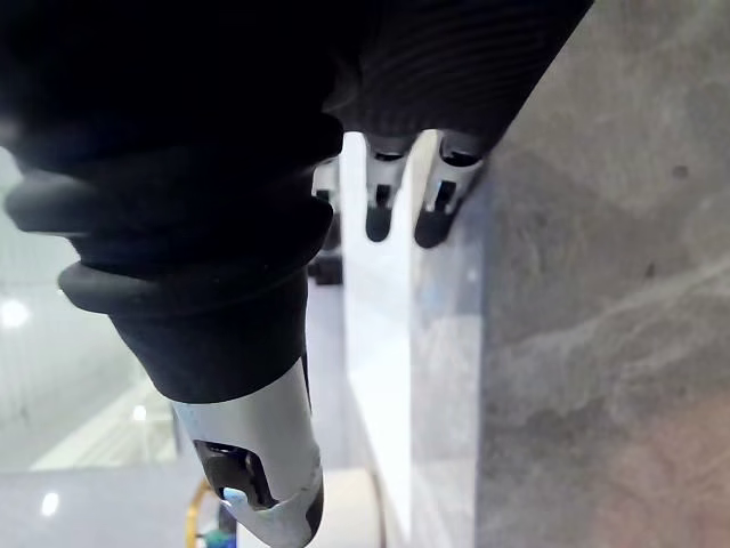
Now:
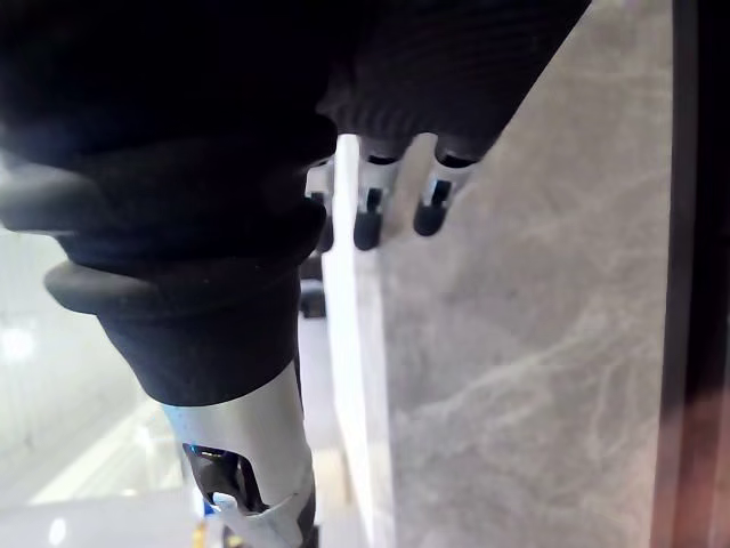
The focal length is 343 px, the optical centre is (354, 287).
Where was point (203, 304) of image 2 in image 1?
on the gripper
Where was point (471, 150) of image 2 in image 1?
on the gripper
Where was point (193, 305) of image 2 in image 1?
on the gripper
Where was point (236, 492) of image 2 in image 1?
on the gripper
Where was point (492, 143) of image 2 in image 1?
on the gripper
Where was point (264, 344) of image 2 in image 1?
on the gripper
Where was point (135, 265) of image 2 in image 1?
on the gripper
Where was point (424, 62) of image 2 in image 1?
on the gripper
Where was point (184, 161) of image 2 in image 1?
on the gripper
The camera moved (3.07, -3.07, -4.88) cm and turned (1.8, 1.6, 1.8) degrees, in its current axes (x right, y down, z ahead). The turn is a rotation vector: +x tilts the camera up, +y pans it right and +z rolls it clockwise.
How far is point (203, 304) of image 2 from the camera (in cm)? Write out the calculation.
Same point in image 1: it moves with the camera, so can't triangulate
Estimated depth ≈ 5.5 cm
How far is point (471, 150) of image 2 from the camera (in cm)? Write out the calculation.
Same point in image 1: it moves with the camera, so can't triangulate
Estimated depth ≈ 9.7 cm
